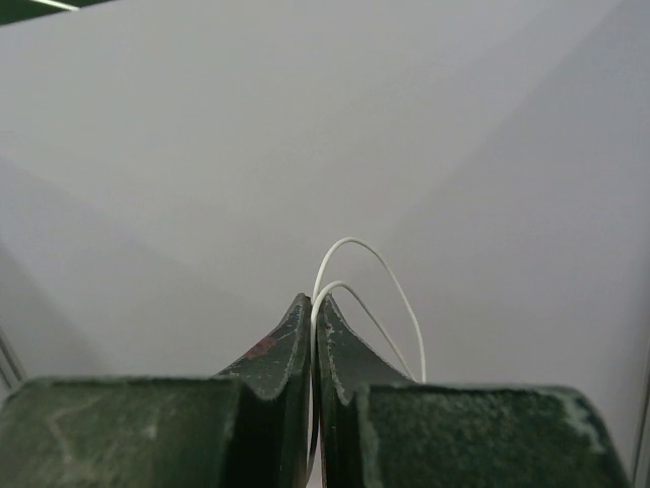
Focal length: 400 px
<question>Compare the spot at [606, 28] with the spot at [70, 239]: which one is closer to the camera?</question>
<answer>The spot at [606, 28]</answer>
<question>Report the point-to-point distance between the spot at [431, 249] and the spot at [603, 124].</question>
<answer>About 276 mm</answer>
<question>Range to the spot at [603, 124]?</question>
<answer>About 511 mm</answer>
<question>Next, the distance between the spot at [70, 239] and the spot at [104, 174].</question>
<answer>About 153 mm</answer>
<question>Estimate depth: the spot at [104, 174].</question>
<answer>About 657 mm</answer>
